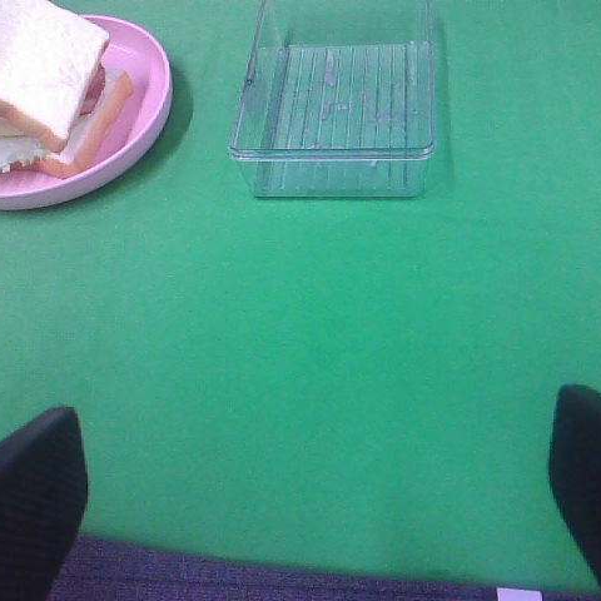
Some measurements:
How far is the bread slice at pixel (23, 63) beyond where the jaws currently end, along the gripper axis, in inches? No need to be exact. 14 inches
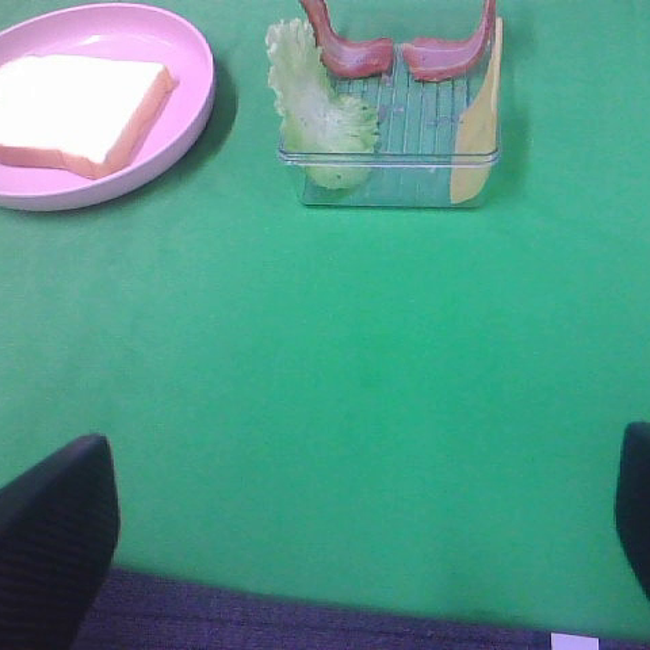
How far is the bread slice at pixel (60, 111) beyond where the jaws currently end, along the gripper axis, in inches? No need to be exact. 15 inches
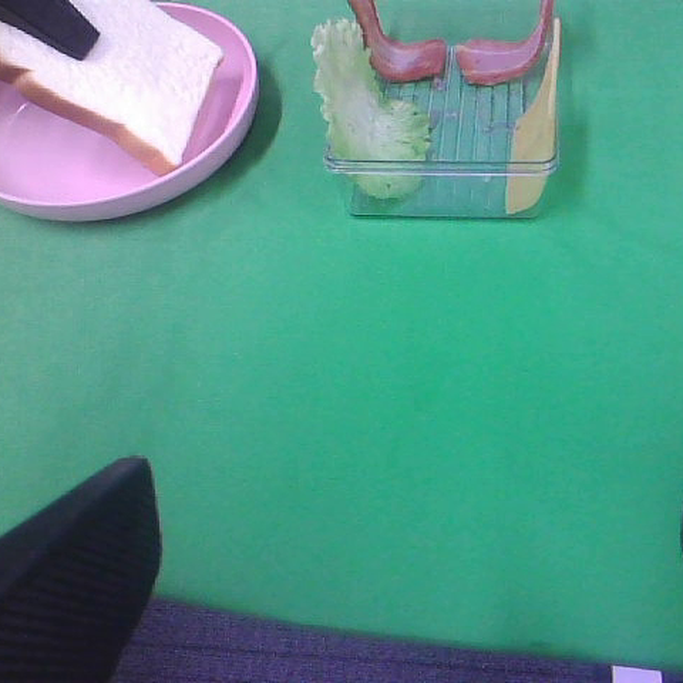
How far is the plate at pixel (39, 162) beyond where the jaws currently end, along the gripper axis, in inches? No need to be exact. 15 inches
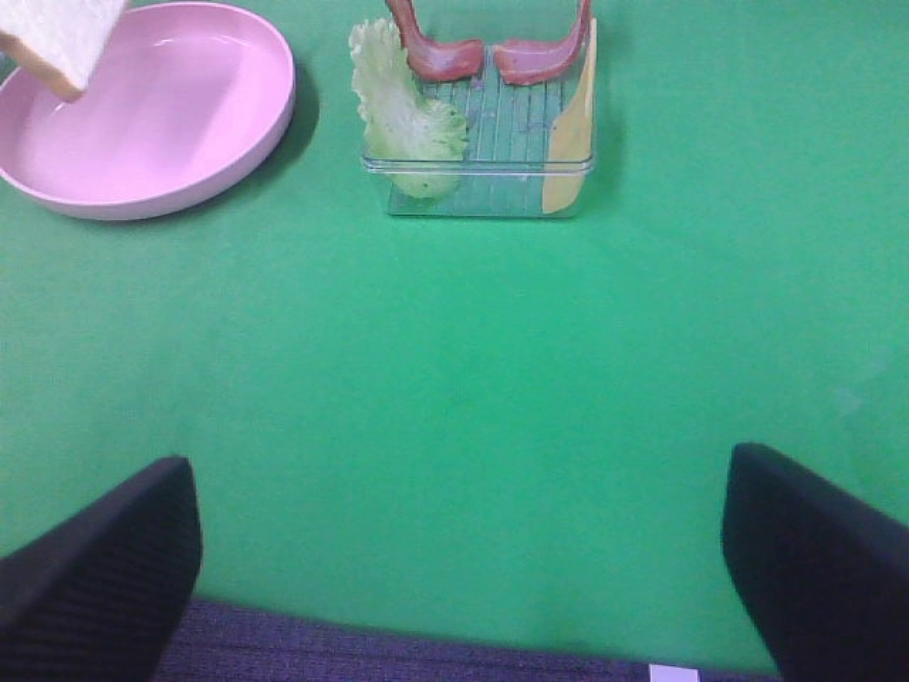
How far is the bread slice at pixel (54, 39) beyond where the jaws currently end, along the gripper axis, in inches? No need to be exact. 12 inches
